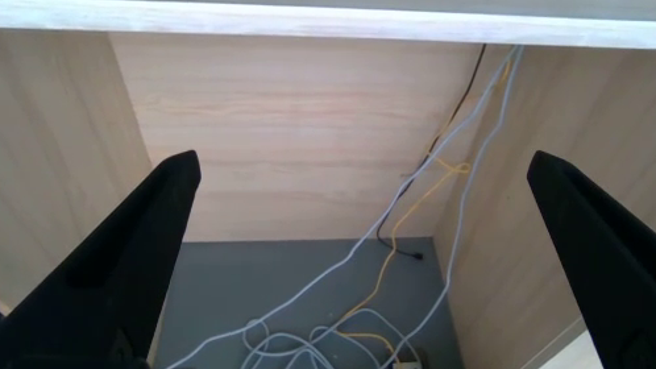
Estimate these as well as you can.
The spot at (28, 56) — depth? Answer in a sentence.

Relative to the camera, the spot at (28, 56) sits at a depth of 547 mm.

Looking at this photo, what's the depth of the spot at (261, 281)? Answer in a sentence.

The distance between the camera and the spot at (261, 281) comes out to 1142 mm.

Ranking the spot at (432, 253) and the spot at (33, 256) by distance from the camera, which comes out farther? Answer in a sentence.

Comparing the spot at (432, 253) with the spot at (33, 256), the object at greater depth is the spot at (432, 253).

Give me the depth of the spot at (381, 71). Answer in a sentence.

In camera coordinates, the spot at (381, 71) has a depth of 839 mm.

